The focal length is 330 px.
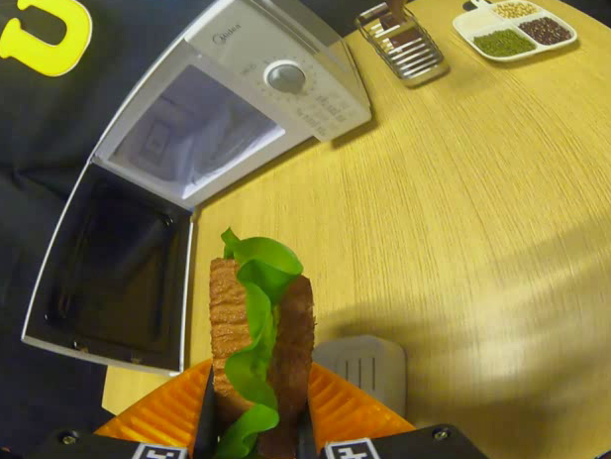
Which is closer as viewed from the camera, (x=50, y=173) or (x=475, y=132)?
(x=475, y=132)

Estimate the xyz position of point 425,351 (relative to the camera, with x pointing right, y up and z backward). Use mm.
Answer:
(100, -109, -225)

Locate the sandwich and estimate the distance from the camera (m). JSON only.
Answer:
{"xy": [259, 342], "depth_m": 0.103}

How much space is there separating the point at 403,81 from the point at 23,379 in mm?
1515

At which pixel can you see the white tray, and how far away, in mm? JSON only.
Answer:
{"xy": [373, 362], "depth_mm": 207}

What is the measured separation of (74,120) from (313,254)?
33.80 inches

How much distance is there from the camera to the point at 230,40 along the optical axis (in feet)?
0.858

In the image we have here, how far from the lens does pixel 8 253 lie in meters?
0.932

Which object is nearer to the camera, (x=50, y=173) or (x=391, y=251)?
(x=391, y=251)

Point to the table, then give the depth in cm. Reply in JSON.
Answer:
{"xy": [507, 193], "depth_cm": 23.6}

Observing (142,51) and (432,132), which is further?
(142,51)

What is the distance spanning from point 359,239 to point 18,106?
107.8 centimetres

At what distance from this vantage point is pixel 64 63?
1.744 feet

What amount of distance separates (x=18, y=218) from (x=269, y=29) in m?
1.389

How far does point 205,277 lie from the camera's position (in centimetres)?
45.3

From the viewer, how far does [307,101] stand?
33.5 centimetres

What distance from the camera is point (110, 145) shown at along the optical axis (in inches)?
16.09

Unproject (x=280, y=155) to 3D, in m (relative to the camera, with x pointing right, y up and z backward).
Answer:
(-0.035, 0.128, -0.469)

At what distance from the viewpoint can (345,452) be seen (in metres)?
0.064

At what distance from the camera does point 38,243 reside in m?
1.034
